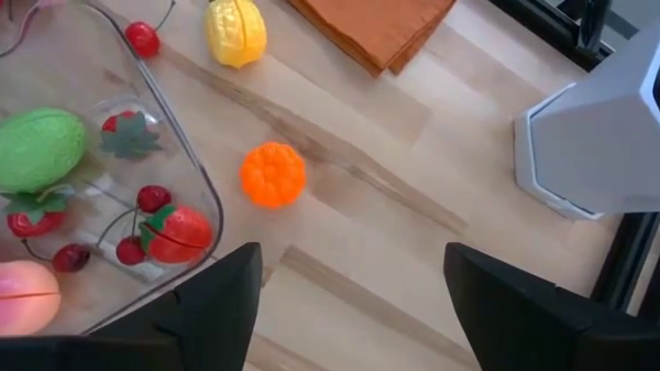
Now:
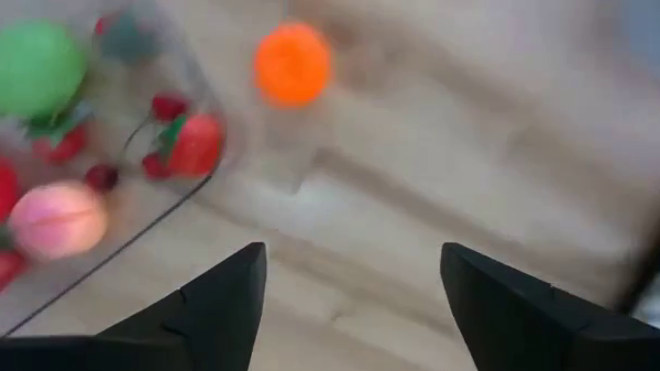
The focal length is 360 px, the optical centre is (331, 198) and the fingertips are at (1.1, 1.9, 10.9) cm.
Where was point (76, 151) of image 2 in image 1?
[52, 229]
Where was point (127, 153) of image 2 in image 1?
[105, 237]
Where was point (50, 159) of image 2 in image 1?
[24, 235]
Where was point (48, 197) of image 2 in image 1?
[4, 274]
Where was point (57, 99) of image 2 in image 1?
[48, 179]
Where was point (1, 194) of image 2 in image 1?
out of view
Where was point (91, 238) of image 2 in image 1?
[38, 321]
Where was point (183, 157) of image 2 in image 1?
[164, 244]
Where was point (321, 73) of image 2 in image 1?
[297, 183]
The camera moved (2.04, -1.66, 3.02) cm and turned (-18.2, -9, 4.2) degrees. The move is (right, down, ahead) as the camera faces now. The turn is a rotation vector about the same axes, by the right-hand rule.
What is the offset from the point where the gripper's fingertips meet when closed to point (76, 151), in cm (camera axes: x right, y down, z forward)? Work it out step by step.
Same point in image 1: (52, 229)
Lens distortion: small
Corrected for the turn = (52, 229) rotated by (18.2, 9, -4.2) degrees = (129, 133)
Disparity in x = 129 − 76 = 53 px
Pixels from centre = 129 − 331 = -202 px
Depth = (focal length × move right − pixels from centre × move ahead) ÷ disparity = (360 × 2.04 − (-202) × 3.02) ÷ 53 = (734.4 − (-610.04)) ÷ 53 = 1344.44 ÷ 53 = 25.4 cm
Right of the camera ≈ -18.2 cm
Down from the camera ≈ -3.3 cm
From the fingertips = (right, down, depth) − fingertips = (-18.2, -3.3, 25.4) − (1.1, 1.9, 10.9) = (-19.3, -5.2, 14.5) cm
Would the fingertips close on that exact spot? no
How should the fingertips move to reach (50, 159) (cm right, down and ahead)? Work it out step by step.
Same point in image 1: (24, 235)
Lens distortion: small
Corrected for the turn = (24, 235) rotated by (18.2, 9, -4.2) degrees = (108, 140)
Disparity in x = 108 − 50 = 58 px
Pixels from centre = 108 − 331 = -223 px
Depth = (focal length × move right − pixels from centre × move ahead) ÷ disparity = (360 × 2.04 − (-223) × 3.02) ÷ 58 = (734.4 − (-673.46)) ÷ 58 = 1407.86 ÷ 58 = 24.3 cm
Right of the camera ≈ -19.3 cm
Down from the camera ≈ -2.7 cm
From the fingertips = (right, down, depth) − fingertips = (-19.3, -2.7, 24.3) − (1.1, 1.9, 10.9) = (-20.4, -4.6, 13.4) cm
Would the fingertips close on that exact spot? no
